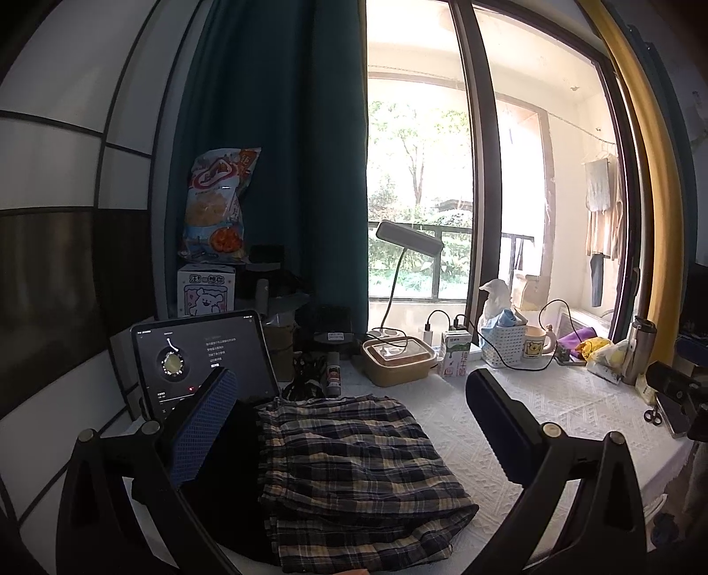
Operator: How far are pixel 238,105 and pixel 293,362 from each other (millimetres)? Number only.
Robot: 642
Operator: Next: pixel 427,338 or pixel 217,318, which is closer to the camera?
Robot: pixel 217,318
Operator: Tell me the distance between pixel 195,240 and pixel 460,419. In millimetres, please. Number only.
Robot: 644
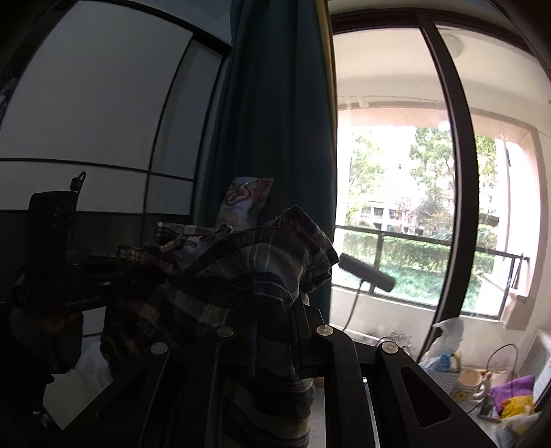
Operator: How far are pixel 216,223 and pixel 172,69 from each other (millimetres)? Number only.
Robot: 618
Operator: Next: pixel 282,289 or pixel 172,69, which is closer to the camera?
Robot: pixel 282,289
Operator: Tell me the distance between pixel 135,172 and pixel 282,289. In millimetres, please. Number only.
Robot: 657
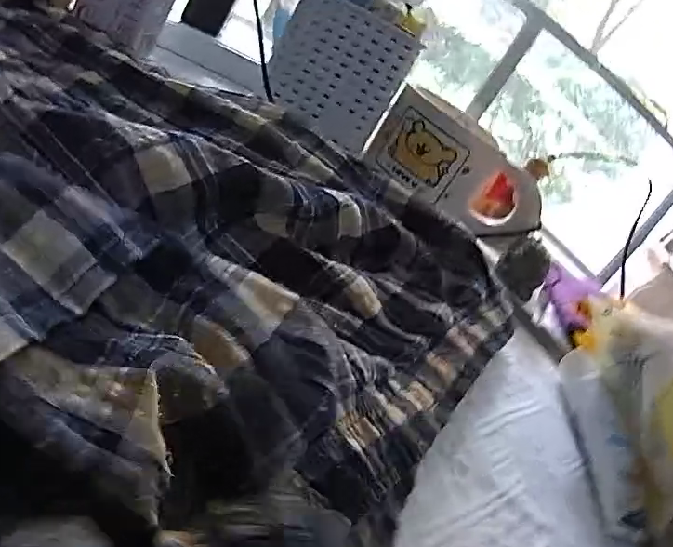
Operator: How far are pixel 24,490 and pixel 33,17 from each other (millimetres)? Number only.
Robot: 379
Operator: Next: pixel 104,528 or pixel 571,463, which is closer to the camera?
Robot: pixel 104,528
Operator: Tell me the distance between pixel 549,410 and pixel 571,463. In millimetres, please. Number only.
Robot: 38
